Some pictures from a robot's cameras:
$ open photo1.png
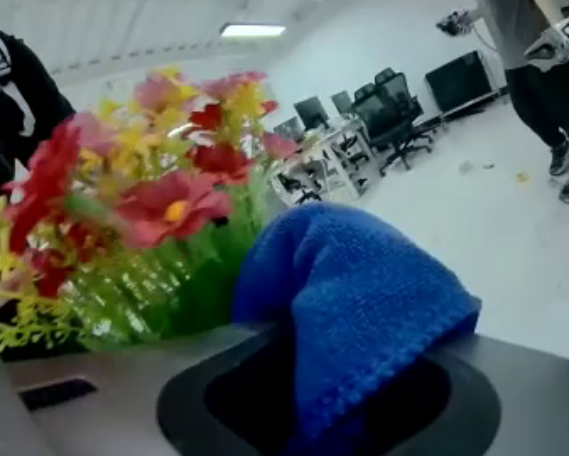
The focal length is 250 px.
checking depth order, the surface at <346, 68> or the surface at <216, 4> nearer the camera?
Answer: surface at <216, 4>
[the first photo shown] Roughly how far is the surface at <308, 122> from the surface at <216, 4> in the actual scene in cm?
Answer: 194
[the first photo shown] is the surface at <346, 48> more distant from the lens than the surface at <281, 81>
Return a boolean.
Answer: false
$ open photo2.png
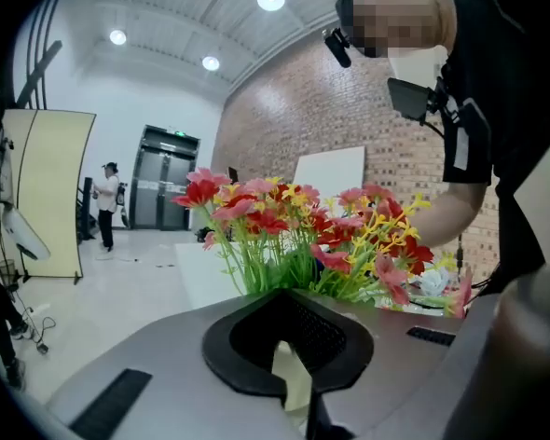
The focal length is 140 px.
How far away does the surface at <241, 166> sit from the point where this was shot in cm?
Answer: 311
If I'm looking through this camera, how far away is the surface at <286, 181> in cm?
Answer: 212
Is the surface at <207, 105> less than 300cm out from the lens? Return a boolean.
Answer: false
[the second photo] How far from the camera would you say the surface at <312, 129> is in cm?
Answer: 181
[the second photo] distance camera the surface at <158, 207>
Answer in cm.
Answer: 384
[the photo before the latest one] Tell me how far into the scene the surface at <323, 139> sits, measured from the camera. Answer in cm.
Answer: 269
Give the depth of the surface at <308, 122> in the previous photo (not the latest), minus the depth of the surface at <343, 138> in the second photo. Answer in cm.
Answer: 146
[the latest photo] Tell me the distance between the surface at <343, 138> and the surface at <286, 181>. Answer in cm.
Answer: 100
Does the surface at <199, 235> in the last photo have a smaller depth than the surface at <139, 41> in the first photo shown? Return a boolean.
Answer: false
